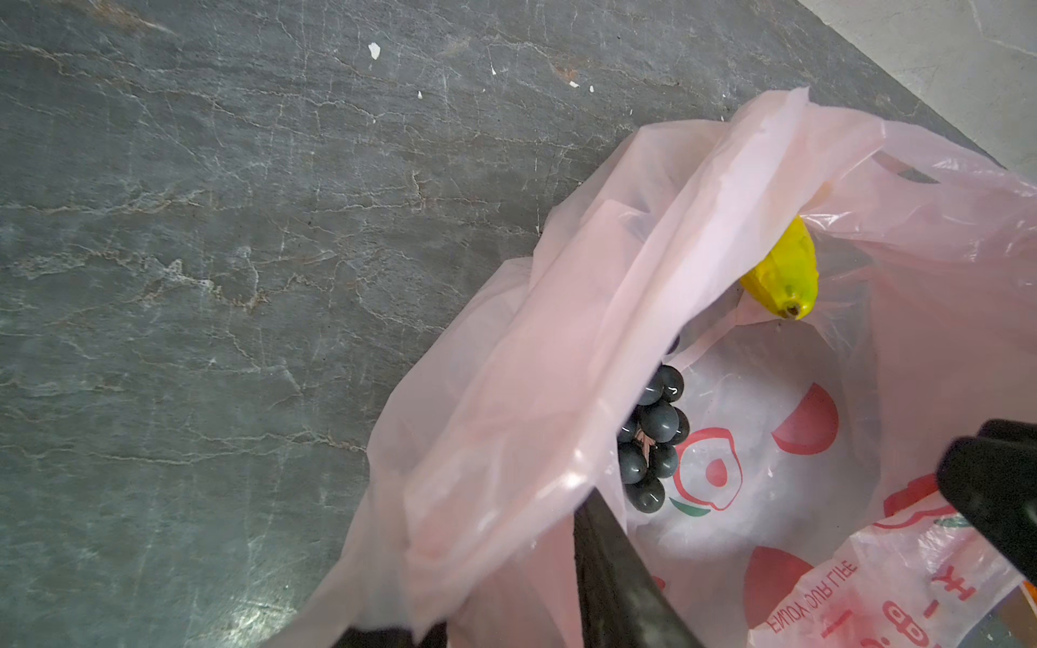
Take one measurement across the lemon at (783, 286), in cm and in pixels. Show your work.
Actual size ≈ 3.9 cm
Edge pixels: (765, 306), (815, 251)
Size in pixels = sqrt((815 - 765)^2 + (306 - 251)^2) = 74 px
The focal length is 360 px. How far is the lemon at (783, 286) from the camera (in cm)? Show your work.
Distance from the camera = focal length * actual size / size in pixels = 360 * 3.9 / 74 = 19.0 cm
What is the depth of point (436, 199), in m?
0.201
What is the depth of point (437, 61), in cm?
22.2
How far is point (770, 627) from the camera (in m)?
0.184
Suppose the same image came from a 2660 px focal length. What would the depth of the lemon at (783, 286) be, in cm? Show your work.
Distance from the camera = focal length * actual size / size in pixels = 2660 * 3.9 / 74 = 140.2 cm
